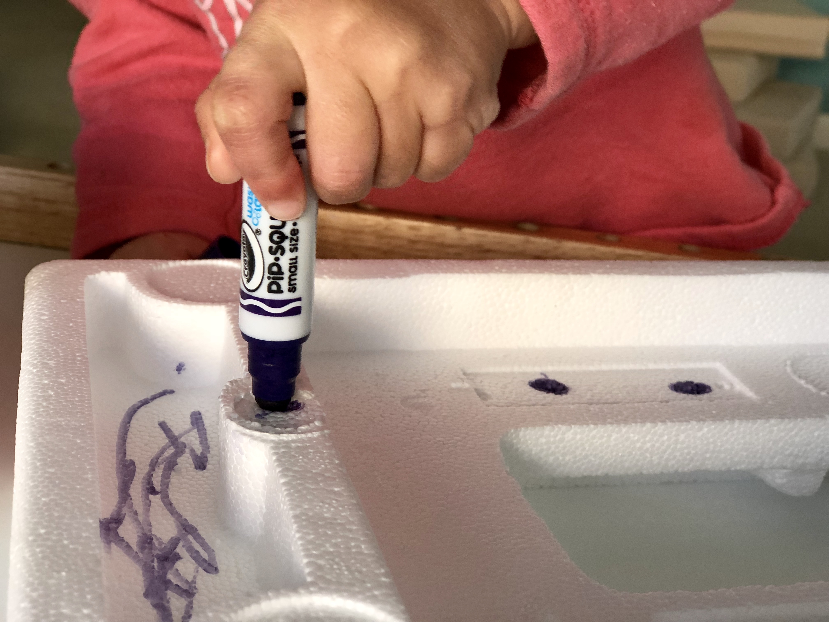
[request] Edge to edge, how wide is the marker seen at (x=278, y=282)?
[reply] 1.6 centimetres wide.
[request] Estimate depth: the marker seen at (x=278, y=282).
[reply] Looks like 30.0 centimetres.
